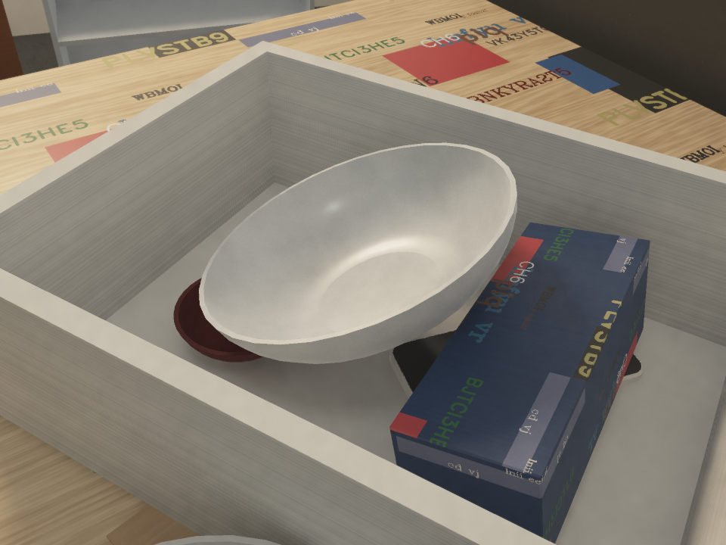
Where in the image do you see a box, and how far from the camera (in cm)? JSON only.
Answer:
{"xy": [529, 376], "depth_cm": 37.0}

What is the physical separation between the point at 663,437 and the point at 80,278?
0.368 m

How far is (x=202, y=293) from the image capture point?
1.425 feet

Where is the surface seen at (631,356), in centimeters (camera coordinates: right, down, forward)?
(16.8, 5.3, 46.6)

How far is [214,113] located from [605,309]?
29.8 cm

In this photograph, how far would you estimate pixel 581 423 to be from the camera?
0.373m

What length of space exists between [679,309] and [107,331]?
0.368m

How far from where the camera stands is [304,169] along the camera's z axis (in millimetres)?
606

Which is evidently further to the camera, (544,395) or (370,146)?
(370,146)

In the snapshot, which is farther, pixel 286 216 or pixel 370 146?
pixel 370 146

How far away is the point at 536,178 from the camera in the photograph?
0.500m

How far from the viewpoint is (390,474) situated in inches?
10.97

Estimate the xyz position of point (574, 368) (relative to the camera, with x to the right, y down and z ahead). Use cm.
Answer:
(10.5, 4.8, 37.0)

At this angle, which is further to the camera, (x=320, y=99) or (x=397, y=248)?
(x=320, y=99)

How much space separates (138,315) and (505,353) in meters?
0.257

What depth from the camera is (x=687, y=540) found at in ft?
1.217

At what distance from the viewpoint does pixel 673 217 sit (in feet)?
1.527

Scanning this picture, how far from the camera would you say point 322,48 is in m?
0.850
